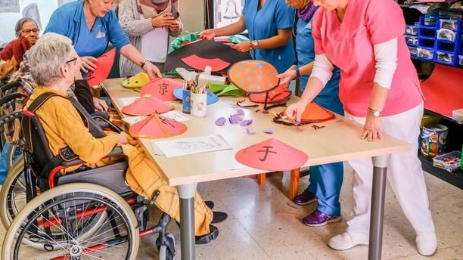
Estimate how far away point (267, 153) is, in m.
1.74
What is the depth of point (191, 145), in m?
1.87
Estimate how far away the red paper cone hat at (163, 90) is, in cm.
263.7
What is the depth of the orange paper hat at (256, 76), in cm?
248.8
